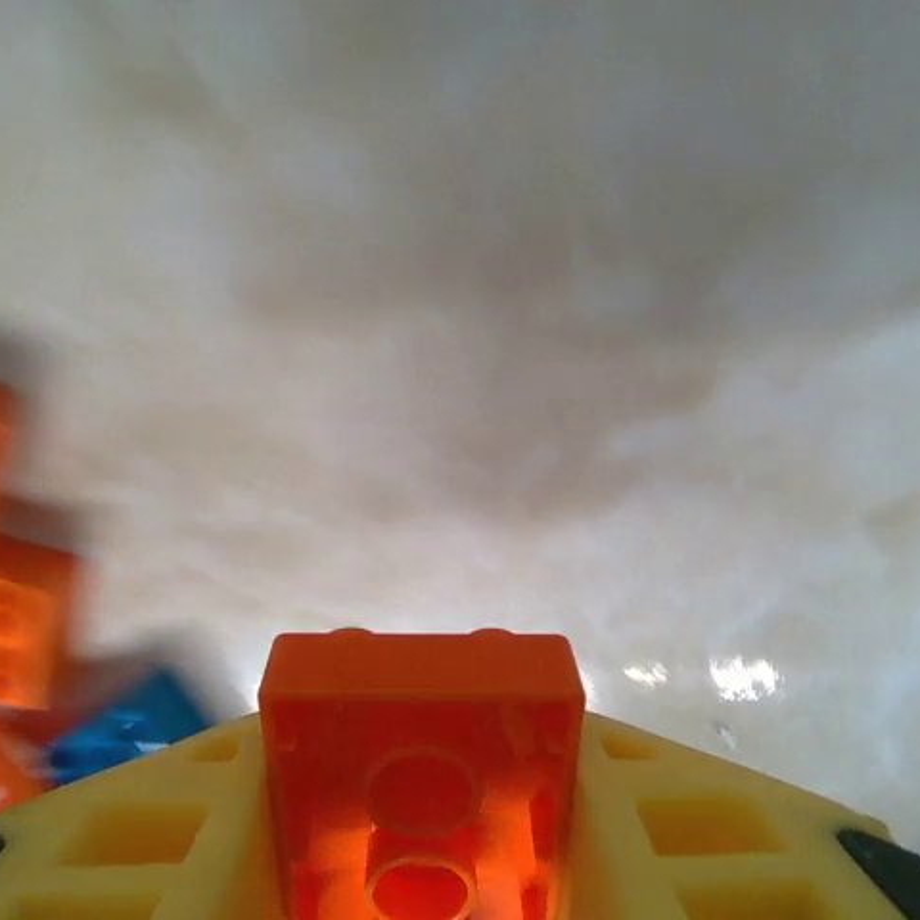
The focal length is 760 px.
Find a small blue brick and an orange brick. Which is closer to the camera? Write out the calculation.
Small blue brick: pixel (156, 713), depth: about 17.3 cm
Orange brick: pixel (420, 752), depth: about 7.3 cm
Compare the depths: 7.3 < 17.3
Closer: orange brick
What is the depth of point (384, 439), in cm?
16.3
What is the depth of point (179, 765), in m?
0.076
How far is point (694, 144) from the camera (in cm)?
14.0
